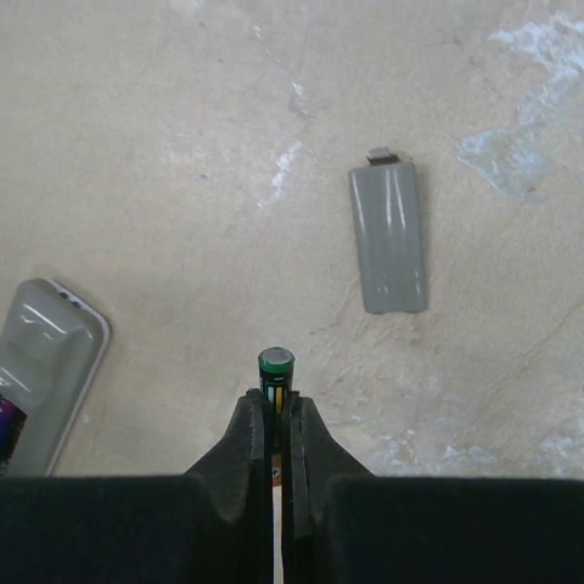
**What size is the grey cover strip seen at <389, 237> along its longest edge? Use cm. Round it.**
6 cm.

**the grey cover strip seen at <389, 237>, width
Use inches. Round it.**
About 1 in.

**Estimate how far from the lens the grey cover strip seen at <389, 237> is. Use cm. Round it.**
The grey cover strip seen at <389, 237> sits about 19 cm away.

